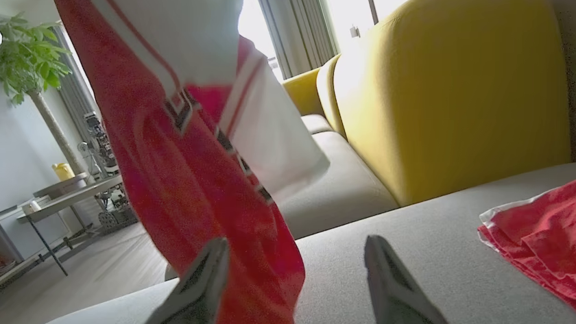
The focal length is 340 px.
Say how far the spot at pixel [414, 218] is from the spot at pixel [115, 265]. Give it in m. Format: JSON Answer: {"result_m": 2.1}
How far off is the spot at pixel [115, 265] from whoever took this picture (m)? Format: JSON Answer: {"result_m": 2.1}
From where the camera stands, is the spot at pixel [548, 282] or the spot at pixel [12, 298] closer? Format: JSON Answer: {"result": "spot at pixel [548, 282]"}
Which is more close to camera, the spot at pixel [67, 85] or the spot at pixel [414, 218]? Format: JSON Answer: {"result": "spot at pixel [414, 218]"}
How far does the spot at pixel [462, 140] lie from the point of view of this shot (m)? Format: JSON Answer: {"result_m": 0.6}
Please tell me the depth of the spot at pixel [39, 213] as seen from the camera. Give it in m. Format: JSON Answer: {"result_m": 2.2}
